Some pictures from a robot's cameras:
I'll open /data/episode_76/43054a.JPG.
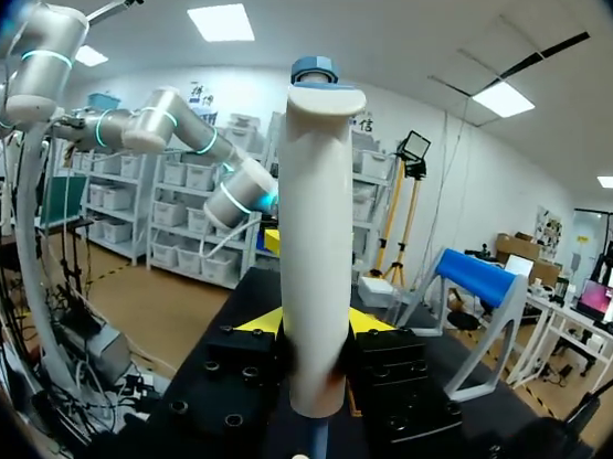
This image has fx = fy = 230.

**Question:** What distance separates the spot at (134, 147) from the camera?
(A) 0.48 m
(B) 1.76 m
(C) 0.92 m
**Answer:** A

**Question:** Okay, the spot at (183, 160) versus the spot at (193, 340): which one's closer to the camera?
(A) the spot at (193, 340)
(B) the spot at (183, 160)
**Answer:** A

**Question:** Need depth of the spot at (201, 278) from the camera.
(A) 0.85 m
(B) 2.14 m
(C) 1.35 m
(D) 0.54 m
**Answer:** B

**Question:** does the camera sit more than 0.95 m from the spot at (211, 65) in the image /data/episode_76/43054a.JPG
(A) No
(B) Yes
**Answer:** B

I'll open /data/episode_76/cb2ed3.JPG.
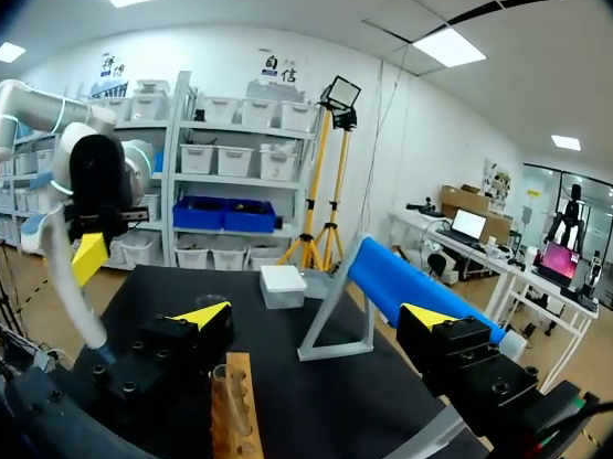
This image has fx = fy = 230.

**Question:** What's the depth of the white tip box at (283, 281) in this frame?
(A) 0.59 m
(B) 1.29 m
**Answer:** A

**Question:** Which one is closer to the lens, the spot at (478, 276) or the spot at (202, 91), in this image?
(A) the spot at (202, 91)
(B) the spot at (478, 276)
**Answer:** A

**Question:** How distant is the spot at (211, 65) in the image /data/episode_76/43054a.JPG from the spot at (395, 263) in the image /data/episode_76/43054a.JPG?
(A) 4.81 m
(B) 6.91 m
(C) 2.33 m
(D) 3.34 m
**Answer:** D

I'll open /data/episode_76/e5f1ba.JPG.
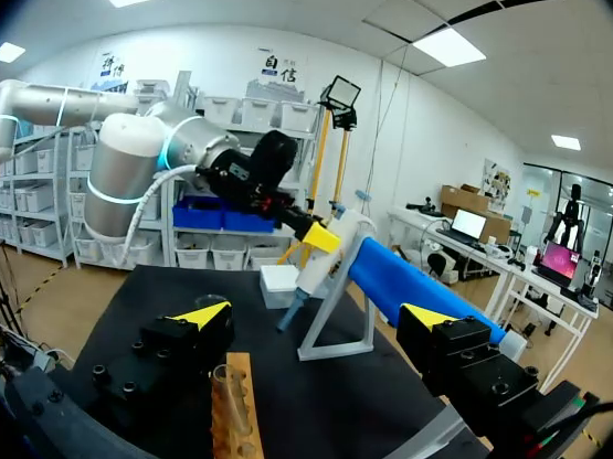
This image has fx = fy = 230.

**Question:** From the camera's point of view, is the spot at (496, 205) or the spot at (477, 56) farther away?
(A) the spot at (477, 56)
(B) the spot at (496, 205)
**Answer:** B

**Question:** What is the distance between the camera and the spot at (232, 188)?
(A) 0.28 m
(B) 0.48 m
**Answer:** A

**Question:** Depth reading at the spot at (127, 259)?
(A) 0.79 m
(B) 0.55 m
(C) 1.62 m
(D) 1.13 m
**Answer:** C

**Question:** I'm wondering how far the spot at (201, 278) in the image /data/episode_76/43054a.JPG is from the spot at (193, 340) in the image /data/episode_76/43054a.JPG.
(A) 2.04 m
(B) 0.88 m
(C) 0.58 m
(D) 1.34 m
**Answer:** B

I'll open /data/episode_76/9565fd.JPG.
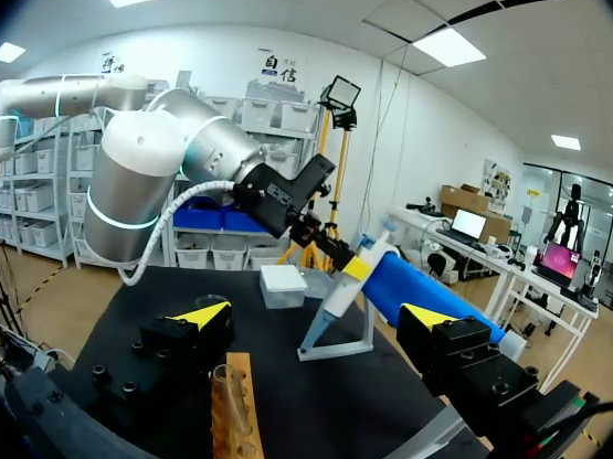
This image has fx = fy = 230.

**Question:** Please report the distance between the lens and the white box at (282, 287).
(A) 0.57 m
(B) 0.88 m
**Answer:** A

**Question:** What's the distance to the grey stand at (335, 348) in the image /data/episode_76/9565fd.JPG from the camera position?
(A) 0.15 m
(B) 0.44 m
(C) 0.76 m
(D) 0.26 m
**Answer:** B

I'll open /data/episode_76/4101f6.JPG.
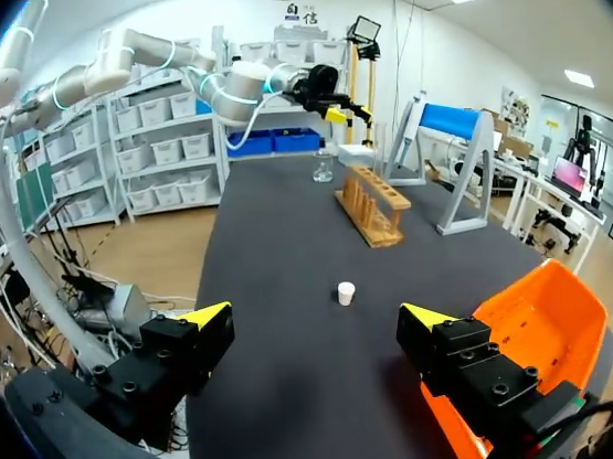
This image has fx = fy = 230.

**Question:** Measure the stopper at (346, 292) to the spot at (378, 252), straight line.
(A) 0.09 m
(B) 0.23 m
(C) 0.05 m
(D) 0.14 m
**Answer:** D

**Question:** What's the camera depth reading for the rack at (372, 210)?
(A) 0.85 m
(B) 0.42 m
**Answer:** B

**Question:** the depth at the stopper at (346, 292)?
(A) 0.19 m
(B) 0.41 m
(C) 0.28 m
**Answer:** C

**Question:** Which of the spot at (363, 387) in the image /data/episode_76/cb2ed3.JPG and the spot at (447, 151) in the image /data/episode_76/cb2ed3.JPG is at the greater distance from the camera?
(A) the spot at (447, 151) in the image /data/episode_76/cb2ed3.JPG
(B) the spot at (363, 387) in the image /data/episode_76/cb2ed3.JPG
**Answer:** A

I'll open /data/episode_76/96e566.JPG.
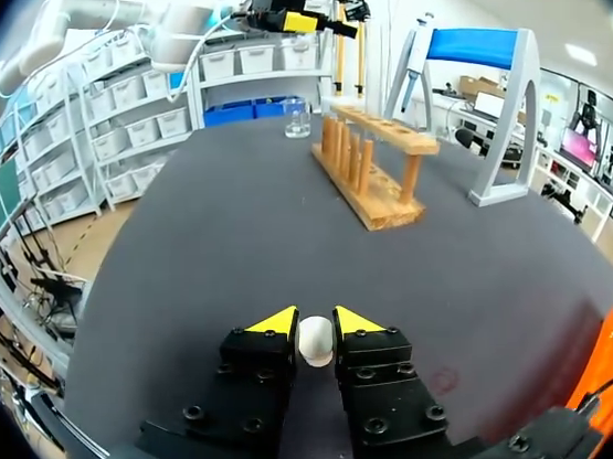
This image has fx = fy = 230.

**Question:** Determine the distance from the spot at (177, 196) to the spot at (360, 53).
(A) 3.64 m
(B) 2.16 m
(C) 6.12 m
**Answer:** B

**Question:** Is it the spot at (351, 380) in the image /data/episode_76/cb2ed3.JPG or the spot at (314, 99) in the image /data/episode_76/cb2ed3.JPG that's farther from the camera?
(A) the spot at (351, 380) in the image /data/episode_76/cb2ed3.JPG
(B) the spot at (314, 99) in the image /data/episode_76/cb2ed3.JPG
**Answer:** B

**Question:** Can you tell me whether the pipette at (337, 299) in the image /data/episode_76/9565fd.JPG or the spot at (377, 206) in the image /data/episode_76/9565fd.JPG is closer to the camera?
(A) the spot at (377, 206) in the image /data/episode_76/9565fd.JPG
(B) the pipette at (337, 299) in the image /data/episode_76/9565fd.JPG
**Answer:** B

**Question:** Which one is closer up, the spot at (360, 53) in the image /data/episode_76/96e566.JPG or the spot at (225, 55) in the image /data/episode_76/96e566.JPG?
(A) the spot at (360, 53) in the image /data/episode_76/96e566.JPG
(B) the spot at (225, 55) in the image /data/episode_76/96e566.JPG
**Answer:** B

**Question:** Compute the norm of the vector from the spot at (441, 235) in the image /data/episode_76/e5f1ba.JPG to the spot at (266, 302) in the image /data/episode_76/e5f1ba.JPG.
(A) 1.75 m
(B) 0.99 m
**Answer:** A

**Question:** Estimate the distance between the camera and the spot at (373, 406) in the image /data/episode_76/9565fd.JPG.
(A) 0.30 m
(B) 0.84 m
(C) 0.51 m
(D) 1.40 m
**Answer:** A

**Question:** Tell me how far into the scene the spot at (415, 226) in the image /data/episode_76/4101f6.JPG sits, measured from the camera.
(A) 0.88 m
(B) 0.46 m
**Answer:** B

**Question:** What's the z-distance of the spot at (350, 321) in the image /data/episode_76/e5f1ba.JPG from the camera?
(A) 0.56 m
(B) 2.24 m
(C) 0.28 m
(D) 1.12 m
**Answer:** A

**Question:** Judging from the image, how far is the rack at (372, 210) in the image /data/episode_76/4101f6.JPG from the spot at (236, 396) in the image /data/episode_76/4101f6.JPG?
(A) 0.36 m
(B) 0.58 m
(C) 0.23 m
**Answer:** A

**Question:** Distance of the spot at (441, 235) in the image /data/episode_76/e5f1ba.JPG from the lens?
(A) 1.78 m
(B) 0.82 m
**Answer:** A

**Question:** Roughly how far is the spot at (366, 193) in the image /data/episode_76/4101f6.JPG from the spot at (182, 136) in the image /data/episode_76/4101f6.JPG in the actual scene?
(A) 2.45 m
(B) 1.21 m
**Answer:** A

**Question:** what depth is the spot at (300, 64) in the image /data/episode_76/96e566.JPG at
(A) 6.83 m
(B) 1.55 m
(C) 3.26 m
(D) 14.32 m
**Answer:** B

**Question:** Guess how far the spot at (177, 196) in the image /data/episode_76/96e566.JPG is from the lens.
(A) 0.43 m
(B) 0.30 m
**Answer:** B

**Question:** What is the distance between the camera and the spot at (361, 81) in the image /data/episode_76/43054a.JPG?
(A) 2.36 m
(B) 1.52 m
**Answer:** A

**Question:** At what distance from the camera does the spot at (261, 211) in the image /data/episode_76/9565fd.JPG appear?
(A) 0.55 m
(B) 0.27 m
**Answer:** B

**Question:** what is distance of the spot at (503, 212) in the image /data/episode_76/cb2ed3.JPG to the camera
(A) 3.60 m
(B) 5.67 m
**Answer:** A

